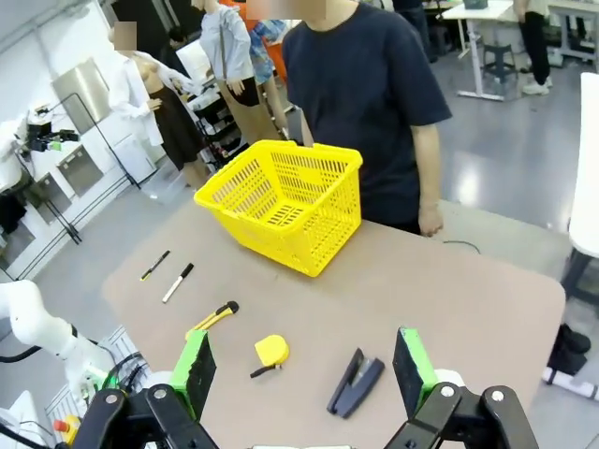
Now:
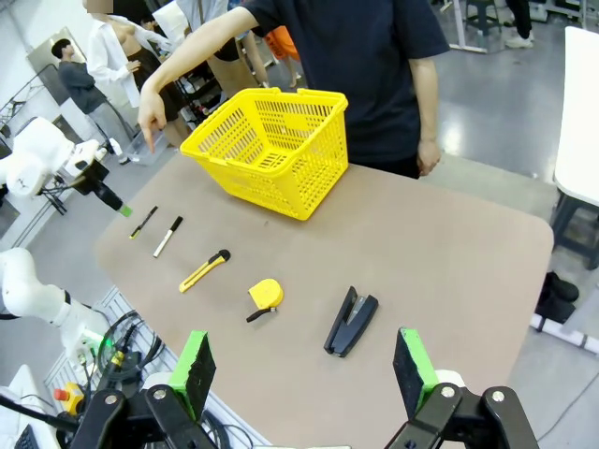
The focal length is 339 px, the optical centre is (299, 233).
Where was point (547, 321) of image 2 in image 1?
[558, 373]
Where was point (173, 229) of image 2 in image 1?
[183, 276]
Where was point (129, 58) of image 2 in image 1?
[151, 96]
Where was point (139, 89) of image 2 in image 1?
[160, 128]
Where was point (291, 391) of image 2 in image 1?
out of view
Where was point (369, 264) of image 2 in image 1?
[377, 325]
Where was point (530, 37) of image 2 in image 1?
[547, 83]
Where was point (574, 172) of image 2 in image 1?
[588, 228]
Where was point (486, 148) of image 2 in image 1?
[501, 198]
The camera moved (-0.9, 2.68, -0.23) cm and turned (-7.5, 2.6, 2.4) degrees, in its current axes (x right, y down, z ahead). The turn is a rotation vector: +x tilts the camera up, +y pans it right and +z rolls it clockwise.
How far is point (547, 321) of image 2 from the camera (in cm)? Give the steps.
In image 1: (558, 373)
Lens distortion: too large to triangulate
Estimated depth ≈ 114.0 cm
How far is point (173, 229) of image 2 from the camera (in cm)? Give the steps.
In image 1: (183, 276)
Lens distortion: too large to triangulate
Estimated depth ≈ 89.5 cm
